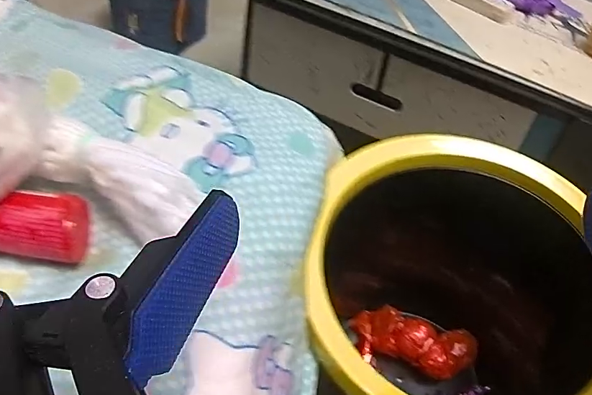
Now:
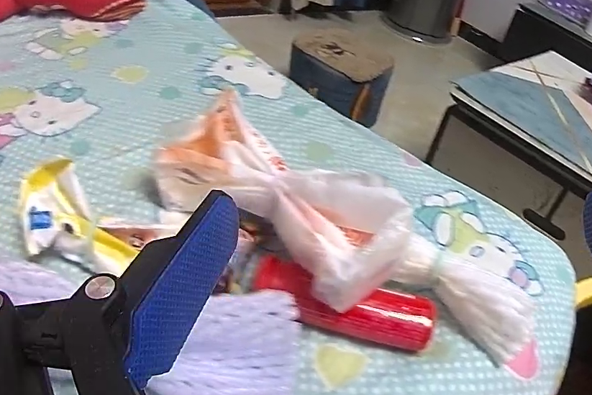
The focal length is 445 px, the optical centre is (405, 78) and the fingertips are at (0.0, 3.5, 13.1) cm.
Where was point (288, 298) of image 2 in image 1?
out of view
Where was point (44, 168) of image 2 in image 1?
out of view
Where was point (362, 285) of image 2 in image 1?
out of view
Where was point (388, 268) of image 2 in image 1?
[0, 162]
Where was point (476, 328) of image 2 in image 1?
[132, 225]
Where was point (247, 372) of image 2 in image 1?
out of view
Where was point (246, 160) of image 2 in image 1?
out of view
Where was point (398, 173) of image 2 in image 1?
[103, 60]
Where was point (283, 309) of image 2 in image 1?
out of view
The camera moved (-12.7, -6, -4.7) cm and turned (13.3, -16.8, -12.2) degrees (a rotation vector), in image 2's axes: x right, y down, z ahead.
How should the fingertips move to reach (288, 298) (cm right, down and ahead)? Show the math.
Same point in image 1: out of view, so can't triangulate
Estimated depth: about 17.8 cm
Right of the camera: about -5.3 cm
Down from the camera: about 9.9 cm
Offset = (right, down, depth) - fingertips = (-5.3, 9.9, 17.8) - (0.0, 3.5, 13.1) = (-5.3, 6.4, 4.7) cm
Is that point where the fingertips would close? no
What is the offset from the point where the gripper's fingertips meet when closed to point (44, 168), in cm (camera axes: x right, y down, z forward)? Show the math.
Same point in image 1: out of view, so can't triangulate
Estimated depth: about 17.8 cm
Right of the camera: about -19.6 cm
Down from the camera: about 4.9 cm
Offset = (right, down, depth) - fingertips = (-19.6, 4.9, 17.8) - (0.0, 3.5, 13.1) = (-19.6, 1.4, 4.7) cm
Is that point where the fingertips would close? no
